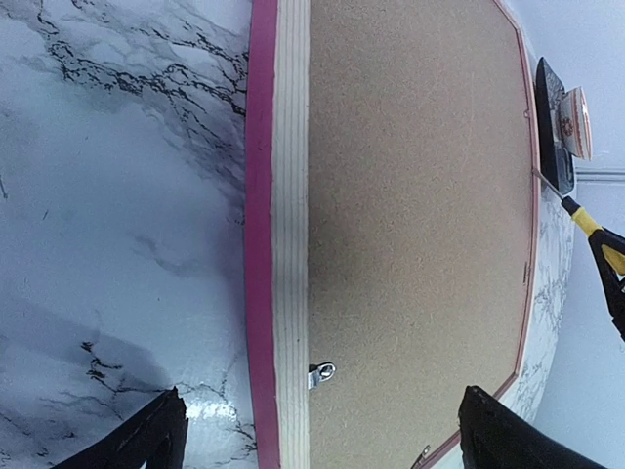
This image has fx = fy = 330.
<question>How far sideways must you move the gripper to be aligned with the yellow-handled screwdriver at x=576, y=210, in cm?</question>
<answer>right: 25.2</answer>
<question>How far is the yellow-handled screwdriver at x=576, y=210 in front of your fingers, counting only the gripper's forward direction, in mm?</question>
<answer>183</answer>
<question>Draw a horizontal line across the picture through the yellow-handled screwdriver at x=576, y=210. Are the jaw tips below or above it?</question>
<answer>below</answer>
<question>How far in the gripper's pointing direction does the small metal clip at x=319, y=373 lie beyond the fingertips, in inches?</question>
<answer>1.2</answer>
